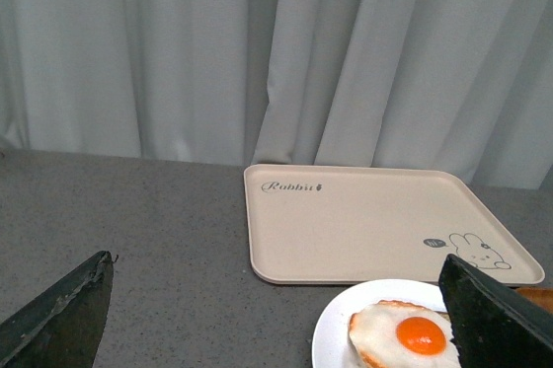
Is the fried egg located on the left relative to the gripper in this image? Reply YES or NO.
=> NO
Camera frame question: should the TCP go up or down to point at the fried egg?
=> Down from the camera's view.
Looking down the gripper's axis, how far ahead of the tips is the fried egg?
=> Close to 17.0 cm.
